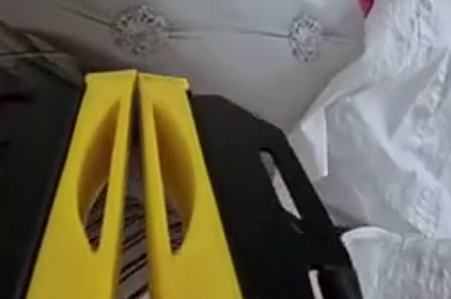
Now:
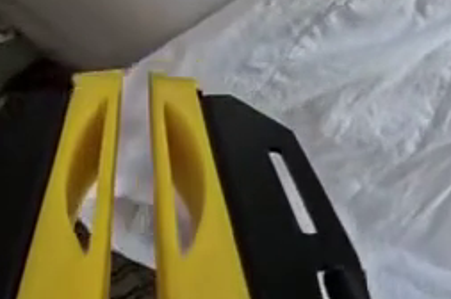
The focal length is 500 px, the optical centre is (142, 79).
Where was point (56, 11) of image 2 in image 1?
out of view
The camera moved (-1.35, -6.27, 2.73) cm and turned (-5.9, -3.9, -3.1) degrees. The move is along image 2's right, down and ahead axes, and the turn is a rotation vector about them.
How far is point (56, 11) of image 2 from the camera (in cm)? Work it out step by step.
In image 1: out of view, so can't triangulate
Estimated depth ≈ 21.7 cm
